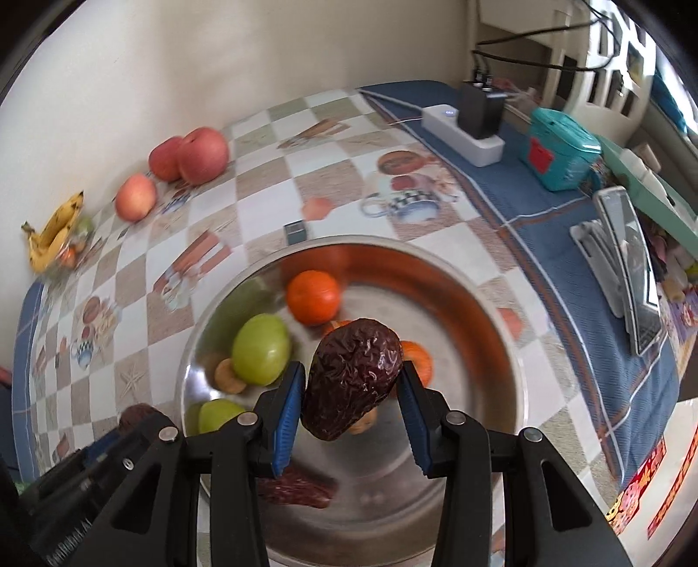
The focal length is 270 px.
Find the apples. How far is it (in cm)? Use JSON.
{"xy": [190, 155], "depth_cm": 25.6}
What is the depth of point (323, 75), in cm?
34.9
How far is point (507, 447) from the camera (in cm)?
6.5
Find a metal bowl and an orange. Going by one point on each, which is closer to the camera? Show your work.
Metal bowl: pixel (501, 349), depth: about 14.5 cm
Orange: pixel (313, 297), depth: about 17.5 cm
Comparison: 14.5 < 17.5
Closer: metal bowl
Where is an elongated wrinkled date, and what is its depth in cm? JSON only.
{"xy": [351, 376], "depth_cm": 9.9}
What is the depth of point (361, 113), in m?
0.33
